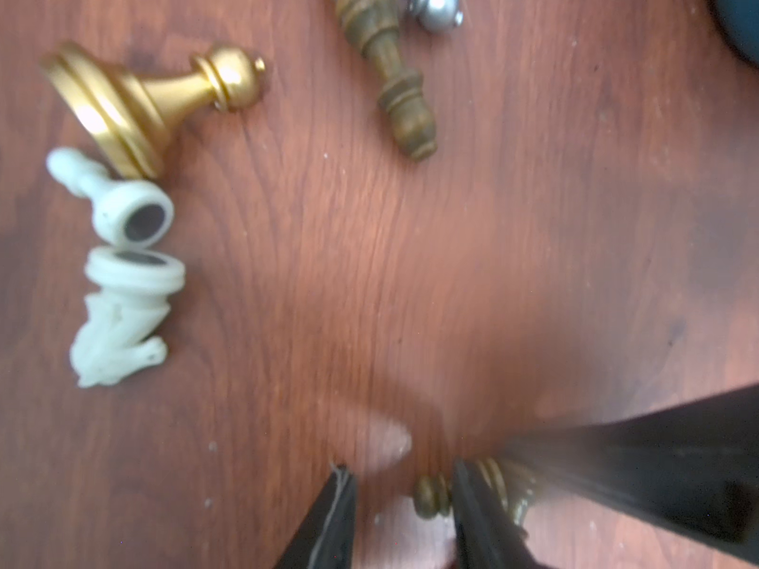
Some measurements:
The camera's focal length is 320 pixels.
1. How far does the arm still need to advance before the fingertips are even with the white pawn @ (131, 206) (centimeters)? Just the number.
0.8
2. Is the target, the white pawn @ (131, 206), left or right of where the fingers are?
left
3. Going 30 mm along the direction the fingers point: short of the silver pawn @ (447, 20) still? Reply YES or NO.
YES
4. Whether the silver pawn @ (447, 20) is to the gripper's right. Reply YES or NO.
YES
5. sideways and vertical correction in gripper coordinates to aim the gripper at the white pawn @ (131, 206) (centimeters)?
left 6.1, up 7.1
